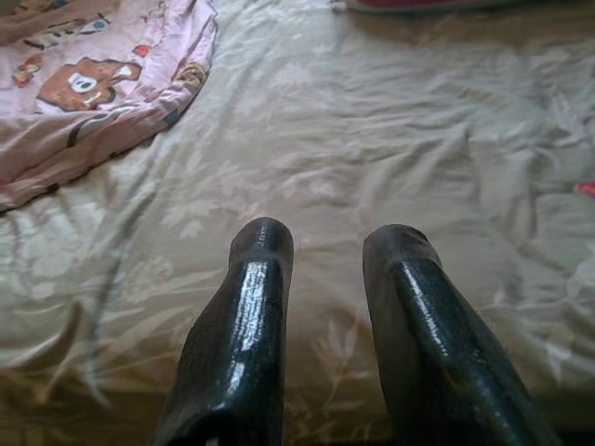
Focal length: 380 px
Measured from the camera, the closer of pixel (x=196, y=327) and pixel (x=5, y=125) is pixel (x=196, y=327).
From the viewpoint, pixel (x=325, y=150) is farther than pixel (x=342, y=219) by approximately 0.09 m.
Pixel (x=548, y=210) sits 0.40 m from the camera.
Of pixel (x=137, y=184) and pixel (x=281, y=65), the more remote from the camera is pixel (x=281, y=65).
